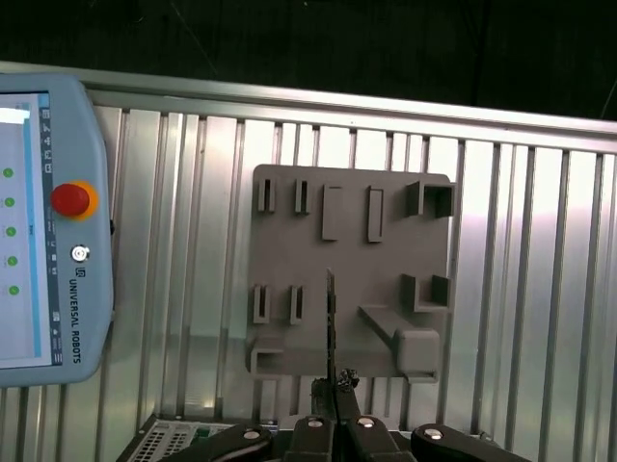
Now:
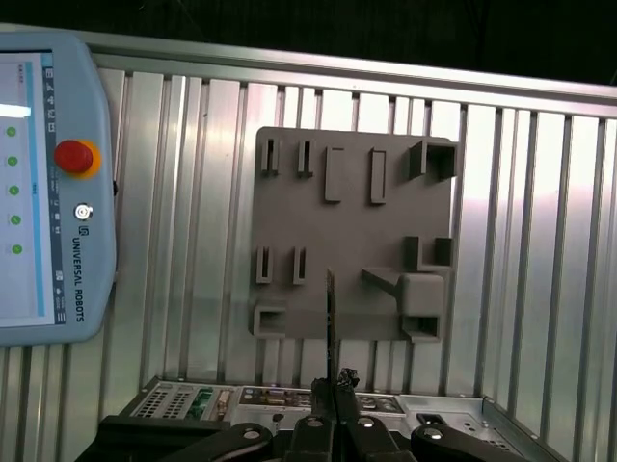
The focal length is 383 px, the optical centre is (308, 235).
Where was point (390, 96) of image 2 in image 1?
[388, 132]
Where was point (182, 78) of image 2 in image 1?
[179, 115]
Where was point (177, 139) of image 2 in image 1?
[175, 176]
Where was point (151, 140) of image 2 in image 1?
[148, 177]
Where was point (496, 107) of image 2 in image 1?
[494, 142]
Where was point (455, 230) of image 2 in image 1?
[452, 267]
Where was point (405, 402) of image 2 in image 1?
hidden
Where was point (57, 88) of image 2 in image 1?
[54, 130]
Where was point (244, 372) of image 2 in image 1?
[241, 408]
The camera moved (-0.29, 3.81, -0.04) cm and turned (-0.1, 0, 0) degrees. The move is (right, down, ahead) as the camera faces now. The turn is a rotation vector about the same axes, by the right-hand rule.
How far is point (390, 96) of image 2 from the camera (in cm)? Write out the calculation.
Match in image 1: (388, 132)
Lens distortion: small
Without the rotation = (388, 132) rotated by (0.1, 0, 0) degrees = (388, 131)
Disparity in y = 131 - 96 = 35 px
Pixels from centre = 131 - 235 = -104 px
Depth = (focal length · move down - pixels from centre · move ahead) / disparity = (383 · 3.81 - (-104) · (-0.04)) / 35 = (1459.23 - 4.16) / 35 = 1455.07 / 35 = 41.6 cm
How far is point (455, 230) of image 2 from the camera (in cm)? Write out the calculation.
Match in image 1: (452, 267)
Lens distortion: small
Without the rotation = (452, 267) rotated by (0.1, 0, 0) degrees = (452, 266)
Disparity in y = 266 - 230 = 36 px
Pixels from centre = 266 - 235 = 31 px
Depth = (focal length · move down - pixels from centre · move ahead) / disparity = (383 · 3.81 - 31 · (-0.04)) / 36 = (1459.23 - (-1.24)) / 36 = 1460.47 / 36 = 40.6 cm
